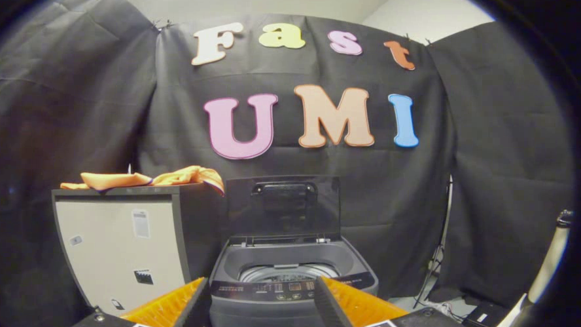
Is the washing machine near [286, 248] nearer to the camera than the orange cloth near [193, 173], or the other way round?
the orange cloth
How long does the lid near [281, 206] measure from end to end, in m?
0.334 m
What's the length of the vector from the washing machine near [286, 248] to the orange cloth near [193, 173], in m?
0.353 m
